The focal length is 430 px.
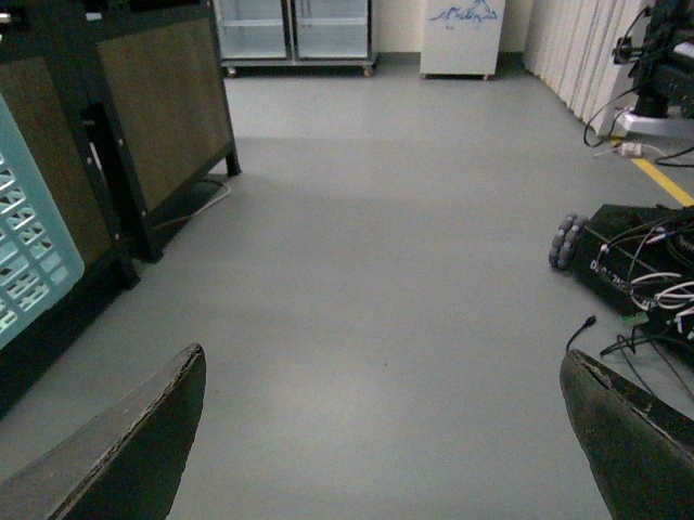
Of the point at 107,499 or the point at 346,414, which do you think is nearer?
the point at 107,499

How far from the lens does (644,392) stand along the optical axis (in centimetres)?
7.9

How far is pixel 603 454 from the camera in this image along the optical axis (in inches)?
3.31

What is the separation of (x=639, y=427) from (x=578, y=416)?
0.017m

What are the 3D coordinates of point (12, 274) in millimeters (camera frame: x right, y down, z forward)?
(-330, 9, 421)

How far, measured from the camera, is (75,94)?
93.4 centimetres

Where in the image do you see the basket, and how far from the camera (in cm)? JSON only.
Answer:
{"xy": [27, 261], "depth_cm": 45.5}

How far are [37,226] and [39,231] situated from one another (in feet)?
0.033

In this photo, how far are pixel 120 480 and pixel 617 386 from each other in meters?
0.090

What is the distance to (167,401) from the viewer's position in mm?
79

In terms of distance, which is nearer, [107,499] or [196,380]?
[107,499]

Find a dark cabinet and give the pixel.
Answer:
[153, 120]

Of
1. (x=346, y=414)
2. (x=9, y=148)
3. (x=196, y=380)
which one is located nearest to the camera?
(x=196, y=380)

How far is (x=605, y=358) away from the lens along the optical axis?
0.885 metres

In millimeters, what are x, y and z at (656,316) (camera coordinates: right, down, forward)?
(614, 103, 849)

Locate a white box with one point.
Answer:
(461, 33)

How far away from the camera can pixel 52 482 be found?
60 millimetres

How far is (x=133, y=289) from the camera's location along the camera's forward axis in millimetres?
1104

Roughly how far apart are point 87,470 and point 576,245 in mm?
1160

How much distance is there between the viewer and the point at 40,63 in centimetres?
84.0
